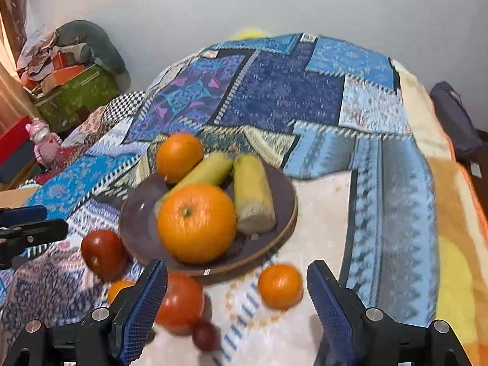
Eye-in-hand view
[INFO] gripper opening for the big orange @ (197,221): 6.5 cm
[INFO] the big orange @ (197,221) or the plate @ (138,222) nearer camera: the big orange
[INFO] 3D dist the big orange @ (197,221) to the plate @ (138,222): 10.5 cm
